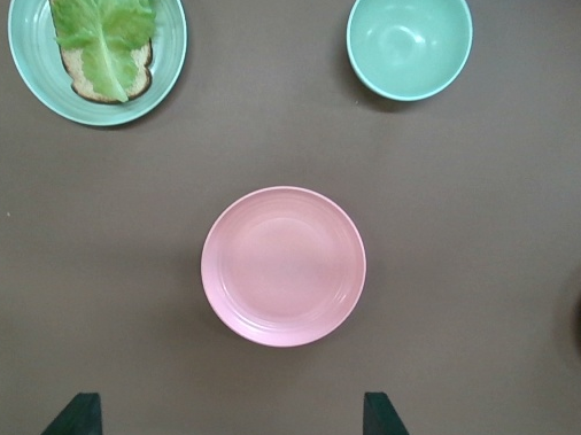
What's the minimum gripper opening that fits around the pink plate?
About 19.9 cm across.
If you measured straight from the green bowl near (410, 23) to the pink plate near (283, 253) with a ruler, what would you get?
They're about 30.2 cm apart.
